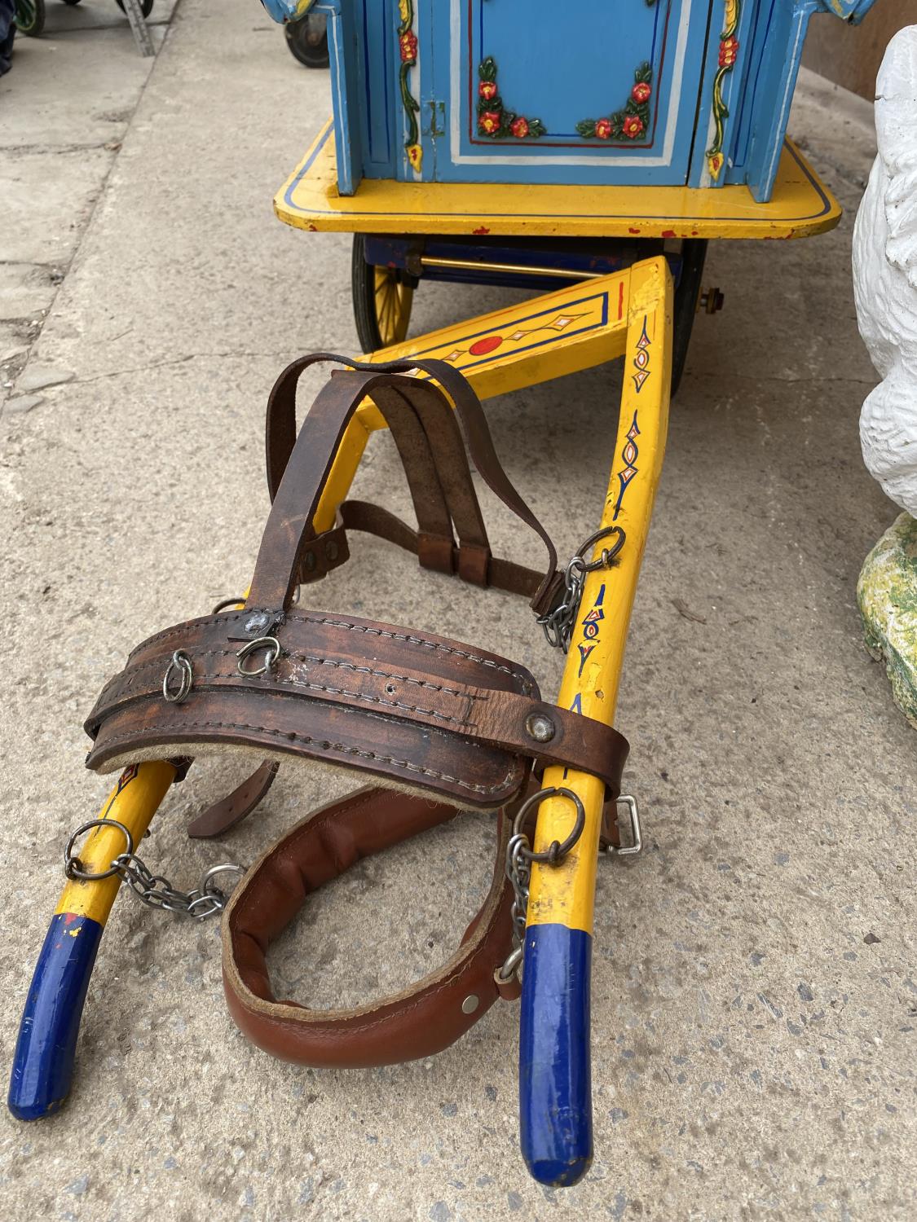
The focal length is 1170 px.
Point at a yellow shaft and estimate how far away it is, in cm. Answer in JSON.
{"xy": [610, 596], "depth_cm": 87.1}
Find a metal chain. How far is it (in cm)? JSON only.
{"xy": [523, 868], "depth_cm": 71.4}
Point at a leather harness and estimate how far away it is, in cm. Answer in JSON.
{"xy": [359, 705], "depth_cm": 72.5}
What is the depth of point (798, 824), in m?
0.991
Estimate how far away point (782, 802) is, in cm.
100.9
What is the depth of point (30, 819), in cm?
99.9
